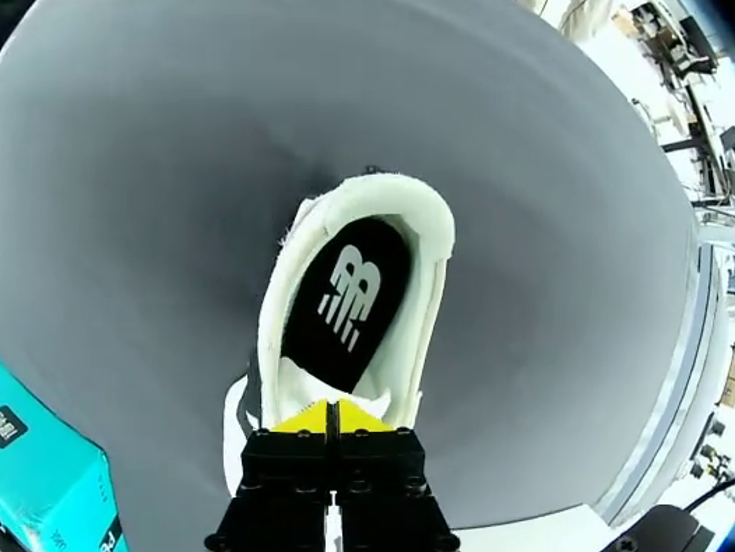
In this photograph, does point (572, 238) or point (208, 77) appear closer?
point (208, 77)

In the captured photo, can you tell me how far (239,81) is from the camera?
184 mm

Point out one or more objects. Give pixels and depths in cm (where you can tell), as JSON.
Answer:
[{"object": "black insole", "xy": [348, 296], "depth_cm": 16.8}, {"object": "shoe tongue", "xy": [295, 389]}]

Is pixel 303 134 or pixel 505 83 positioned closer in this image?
pixel 303 134

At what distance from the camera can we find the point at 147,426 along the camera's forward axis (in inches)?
7.52

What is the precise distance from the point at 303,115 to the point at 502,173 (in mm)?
170

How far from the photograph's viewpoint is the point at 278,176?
0.649 ft

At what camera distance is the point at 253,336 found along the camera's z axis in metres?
0.204

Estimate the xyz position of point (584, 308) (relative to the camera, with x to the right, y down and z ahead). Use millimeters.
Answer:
(241, 32, 259)

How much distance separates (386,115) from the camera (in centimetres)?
20.7

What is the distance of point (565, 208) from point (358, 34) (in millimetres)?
253

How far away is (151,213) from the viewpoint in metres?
0.182

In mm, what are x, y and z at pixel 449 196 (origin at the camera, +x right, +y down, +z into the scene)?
(65, -62, 221)

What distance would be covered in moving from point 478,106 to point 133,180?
30.2 centimetres

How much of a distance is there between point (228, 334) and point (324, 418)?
0.144 meters

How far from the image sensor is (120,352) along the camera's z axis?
0.183 metres

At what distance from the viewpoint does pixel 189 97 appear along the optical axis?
7.00 inches
